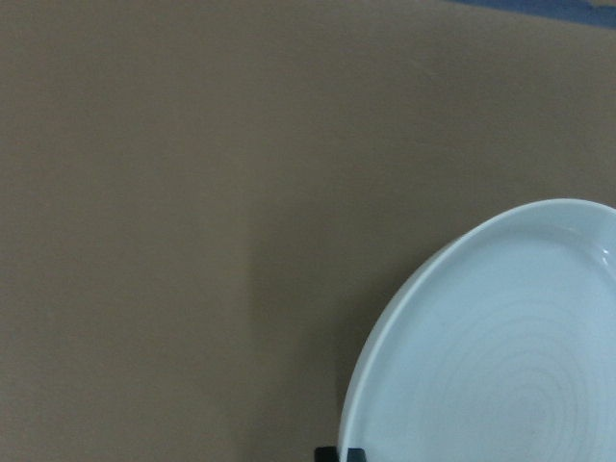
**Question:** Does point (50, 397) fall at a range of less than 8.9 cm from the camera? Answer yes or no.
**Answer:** No

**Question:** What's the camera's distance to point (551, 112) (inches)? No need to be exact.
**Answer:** 8 in

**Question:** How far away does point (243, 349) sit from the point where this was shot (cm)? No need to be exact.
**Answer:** 17 cm

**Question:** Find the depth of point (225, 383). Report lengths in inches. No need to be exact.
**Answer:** 7 in

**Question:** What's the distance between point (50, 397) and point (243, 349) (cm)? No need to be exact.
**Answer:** 7 cm

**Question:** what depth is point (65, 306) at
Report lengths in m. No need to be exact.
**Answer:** 0.15 m

